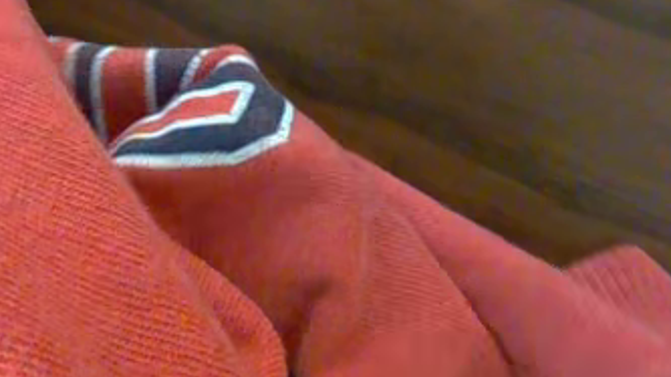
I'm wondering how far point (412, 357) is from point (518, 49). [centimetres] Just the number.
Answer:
5.2
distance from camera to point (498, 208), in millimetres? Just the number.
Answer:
117
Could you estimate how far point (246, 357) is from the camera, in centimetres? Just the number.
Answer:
8.3
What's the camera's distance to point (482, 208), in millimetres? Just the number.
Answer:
117
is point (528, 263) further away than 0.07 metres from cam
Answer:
Yes.
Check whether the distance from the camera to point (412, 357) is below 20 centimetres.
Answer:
Yes.
